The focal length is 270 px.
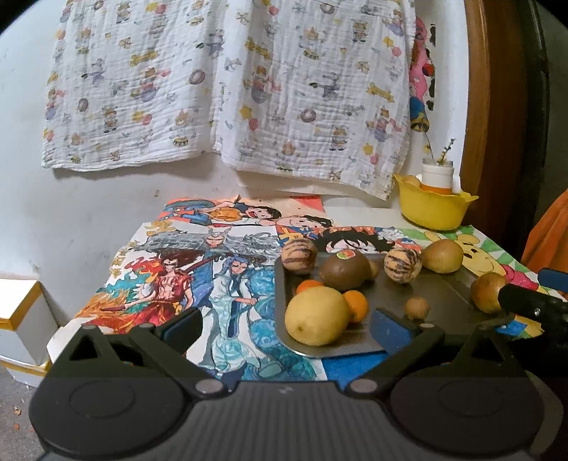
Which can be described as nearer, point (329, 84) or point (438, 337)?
point (438, 337)

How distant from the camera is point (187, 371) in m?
0.065

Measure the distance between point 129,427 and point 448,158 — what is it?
0.850 metres

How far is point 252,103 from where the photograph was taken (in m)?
0.479

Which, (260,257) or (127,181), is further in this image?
(127,181)

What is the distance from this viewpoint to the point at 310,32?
0.450 metres

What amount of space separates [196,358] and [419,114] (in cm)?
73.5

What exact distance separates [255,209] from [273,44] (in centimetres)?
38.9

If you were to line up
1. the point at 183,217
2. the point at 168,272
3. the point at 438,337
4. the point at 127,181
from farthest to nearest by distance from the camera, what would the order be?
the point at 127,181 > the point at 183,217 > the point at 168,272 > the point at 438,337

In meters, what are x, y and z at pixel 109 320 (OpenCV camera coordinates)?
(-0.189, 0.079, 0.226)

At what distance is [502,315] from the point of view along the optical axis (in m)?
0.238

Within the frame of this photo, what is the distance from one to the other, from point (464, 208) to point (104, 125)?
869mm

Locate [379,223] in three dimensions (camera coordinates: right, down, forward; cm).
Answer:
(21.2, -5.1, 57.6)

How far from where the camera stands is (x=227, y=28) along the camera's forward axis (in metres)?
0.410

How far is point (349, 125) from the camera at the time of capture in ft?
1.835

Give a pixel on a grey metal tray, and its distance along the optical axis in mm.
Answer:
[440, 301], 299 mm

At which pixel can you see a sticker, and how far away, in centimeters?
[345,255], 30.9 centimeters

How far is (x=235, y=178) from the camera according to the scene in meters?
0.597

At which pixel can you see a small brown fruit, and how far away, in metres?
[417, 308], 0.258 metres

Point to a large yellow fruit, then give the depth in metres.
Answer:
(316,314), 0.210 metres

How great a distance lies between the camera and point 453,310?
0.279m

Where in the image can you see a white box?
[21, 319]

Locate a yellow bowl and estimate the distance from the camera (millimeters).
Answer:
(433, 207), 511 millimeters
